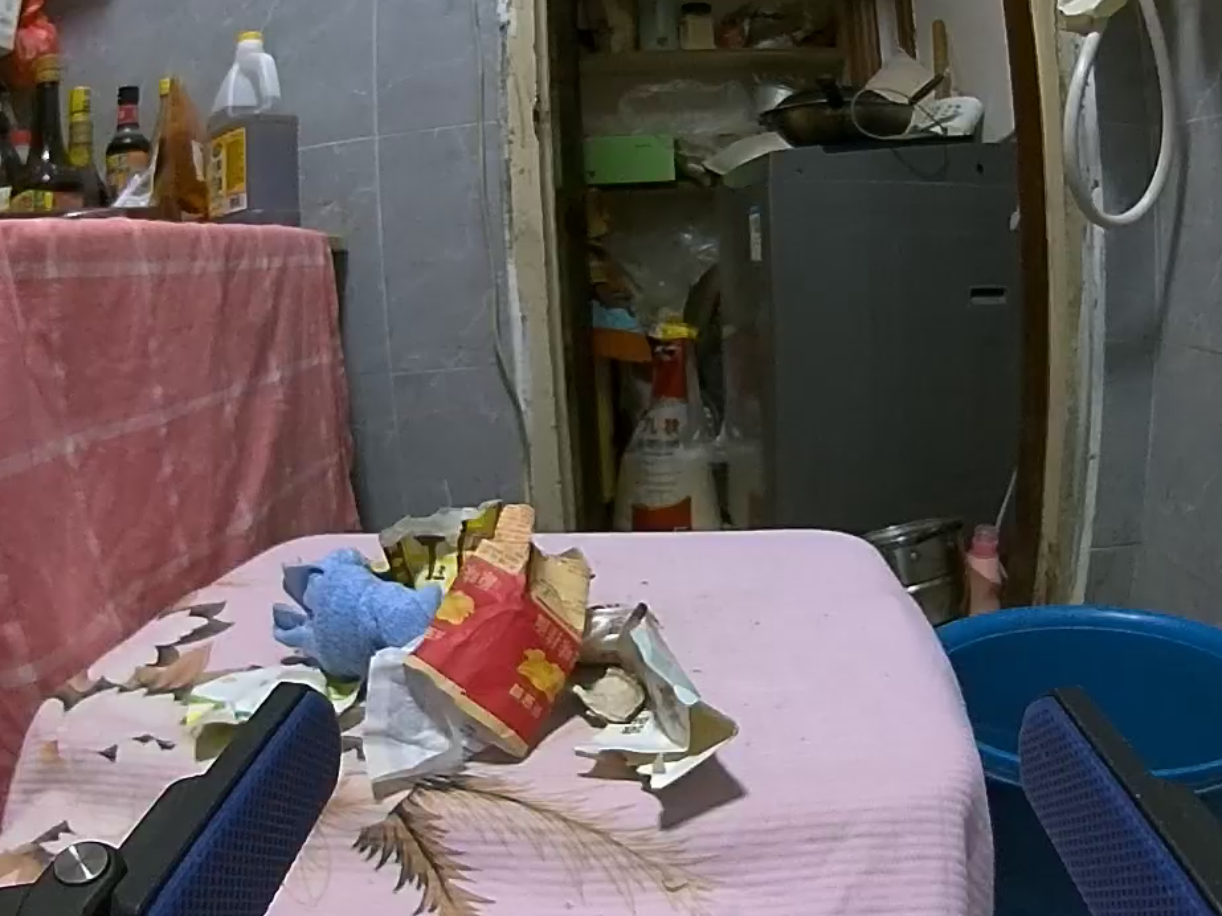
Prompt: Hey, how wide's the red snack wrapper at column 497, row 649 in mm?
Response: 60

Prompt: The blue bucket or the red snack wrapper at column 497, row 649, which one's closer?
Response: red snack wrapper

